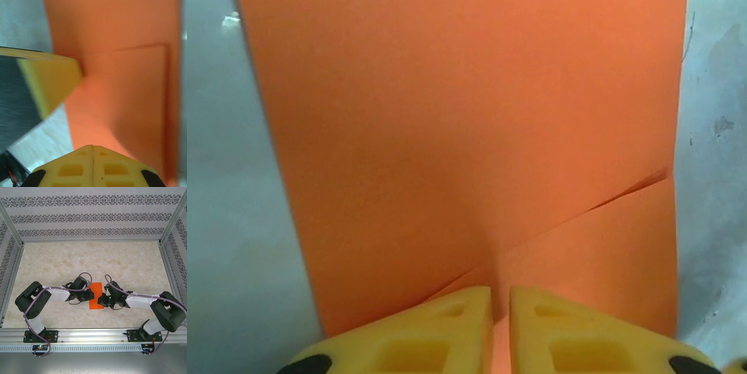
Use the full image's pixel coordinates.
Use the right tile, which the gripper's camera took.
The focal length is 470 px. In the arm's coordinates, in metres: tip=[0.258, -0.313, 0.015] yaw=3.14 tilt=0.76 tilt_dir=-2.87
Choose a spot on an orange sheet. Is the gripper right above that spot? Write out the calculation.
Orange sheet: at (469, 51)
Spot straight below the gripper: (491, 302)
Error right in the image ~ -0.004 m
Error up in the image ~ 0.051 m
Image right, in the arm's axes = (cos(yaw), sin(yaw)) = (cos(3.14), sin(3.14)) = (-1.000, 0.002)
Image up, in the arm's axes = (-sin(yaw), cos(yaw)) = (-0.002, -1.000)
Move = error right * image right + error up * image up = -0.004 * (-1.000, 0.002) + 0.051 * (-0.002, -1.000) = (0.004, -0.051) m
Target = tip + move = (0.258, -0.313) + (0.004, -0.051) = (0.262, -0.364) m
Distance to move = sqrt(0.004**2 + (-0.051)**2) = 0.051 m
Lined up (within 0.02 m)? 0.051 >= 0.02, so no
